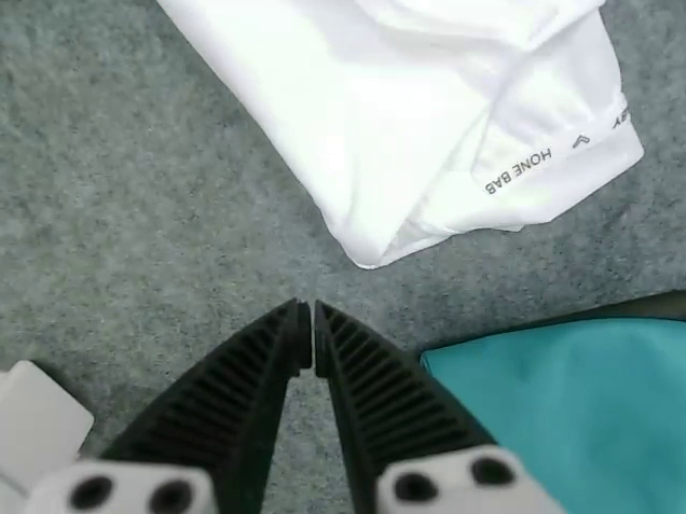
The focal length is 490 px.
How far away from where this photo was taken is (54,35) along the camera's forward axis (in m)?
0.163

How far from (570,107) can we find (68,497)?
6.64 inches

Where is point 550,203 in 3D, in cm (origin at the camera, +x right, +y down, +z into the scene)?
(7.4, -1.9, 17.5)

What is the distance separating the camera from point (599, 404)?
0.679 feet

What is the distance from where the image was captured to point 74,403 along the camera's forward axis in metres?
0.206

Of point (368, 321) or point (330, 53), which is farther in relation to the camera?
point (368, 321)

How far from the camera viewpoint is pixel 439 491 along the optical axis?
0.073 metres

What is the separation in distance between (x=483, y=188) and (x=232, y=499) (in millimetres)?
128

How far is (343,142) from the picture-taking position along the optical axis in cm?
15.6

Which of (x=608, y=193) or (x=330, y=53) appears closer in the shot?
(x=330, y=53)

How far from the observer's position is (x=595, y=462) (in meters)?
0.220

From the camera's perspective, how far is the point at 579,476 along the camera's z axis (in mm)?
222

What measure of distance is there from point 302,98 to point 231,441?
0.104m

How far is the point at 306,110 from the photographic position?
0.497ft

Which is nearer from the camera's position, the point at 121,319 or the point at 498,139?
the point at 498,139

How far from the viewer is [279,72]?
0.148 meters

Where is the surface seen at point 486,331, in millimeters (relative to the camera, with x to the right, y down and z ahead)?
(65, 34, 224)

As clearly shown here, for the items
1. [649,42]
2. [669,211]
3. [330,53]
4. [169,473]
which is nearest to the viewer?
[169,473]

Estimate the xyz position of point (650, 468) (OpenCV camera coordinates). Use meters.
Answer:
(0.140, 0.096, 0.225)

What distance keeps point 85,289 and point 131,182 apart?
52mm

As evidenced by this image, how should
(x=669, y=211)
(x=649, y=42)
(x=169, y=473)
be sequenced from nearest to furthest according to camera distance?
(x=169, y=473)
(x=649, y=42)
(x=669, y=211)

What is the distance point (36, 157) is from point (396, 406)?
16.4cm

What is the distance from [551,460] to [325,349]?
0.147 m
